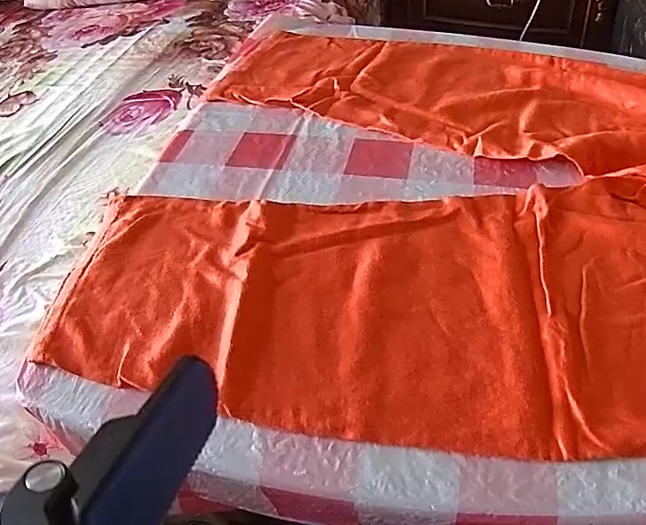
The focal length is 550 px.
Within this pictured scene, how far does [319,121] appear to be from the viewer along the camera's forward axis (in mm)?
544

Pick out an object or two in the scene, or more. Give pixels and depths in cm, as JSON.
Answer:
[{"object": "table", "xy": [501, 489], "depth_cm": 28.2}]

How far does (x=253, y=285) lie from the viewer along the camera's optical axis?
39.7cm

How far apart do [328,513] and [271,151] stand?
333 mm

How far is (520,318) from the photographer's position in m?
0.351

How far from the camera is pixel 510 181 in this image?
0.454 meters

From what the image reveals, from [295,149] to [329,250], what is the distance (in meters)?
0.139

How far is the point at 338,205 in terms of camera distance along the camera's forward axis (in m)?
0.450

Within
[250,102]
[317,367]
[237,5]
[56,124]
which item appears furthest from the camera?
[237,5]

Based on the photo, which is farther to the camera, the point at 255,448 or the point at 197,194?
the point at 197,194

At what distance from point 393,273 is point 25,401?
0.964 feet

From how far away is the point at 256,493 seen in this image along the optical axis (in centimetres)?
31.1

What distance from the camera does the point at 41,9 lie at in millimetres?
1323

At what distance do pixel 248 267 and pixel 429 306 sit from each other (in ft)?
0.444

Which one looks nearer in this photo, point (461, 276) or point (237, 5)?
point (461, 276)

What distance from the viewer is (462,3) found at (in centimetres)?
117.0

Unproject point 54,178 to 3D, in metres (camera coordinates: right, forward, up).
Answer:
(-0.403, 0.736, 0.111)

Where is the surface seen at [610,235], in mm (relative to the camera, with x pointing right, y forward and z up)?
(223, 386, 18)
